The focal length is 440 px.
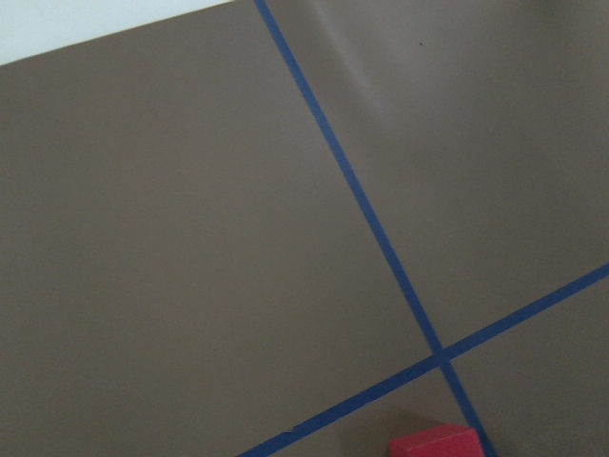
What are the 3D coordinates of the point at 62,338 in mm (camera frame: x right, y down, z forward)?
(-187, 83, 340)

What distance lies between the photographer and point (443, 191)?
0.412 meters

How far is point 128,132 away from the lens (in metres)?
0.398

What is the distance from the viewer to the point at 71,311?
1.138ft

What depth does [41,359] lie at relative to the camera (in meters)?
0.334

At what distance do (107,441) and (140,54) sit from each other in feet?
1.112

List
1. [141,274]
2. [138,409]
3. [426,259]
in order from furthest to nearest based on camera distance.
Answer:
[426,259]
[141,274]
[138,409]

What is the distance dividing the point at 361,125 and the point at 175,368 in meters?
0.272

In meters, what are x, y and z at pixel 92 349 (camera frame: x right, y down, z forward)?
(-0.163, 0.092, 0.340)

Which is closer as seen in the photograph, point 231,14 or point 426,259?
point 426,259

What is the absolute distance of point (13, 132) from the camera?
38.7cm

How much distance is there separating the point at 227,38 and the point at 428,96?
0.209 meters

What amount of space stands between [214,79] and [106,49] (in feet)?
0.351

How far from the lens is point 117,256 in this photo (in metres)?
0.363

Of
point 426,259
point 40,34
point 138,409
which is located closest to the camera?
point 138,409

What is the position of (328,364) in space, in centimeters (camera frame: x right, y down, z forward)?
(1.9, 10.7, 35.5)

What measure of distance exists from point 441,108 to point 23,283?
40.5 cm

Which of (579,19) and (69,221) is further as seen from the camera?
(579,19)

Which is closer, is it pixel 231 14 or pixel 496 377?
pixel 496 377

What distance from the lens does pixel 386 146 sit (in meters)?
0.421

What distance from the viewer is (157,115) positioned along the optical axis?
0.406 m

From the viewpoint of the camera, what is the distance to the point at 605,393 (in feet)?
1.216

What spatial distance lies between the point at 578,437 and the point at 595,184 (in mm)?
235
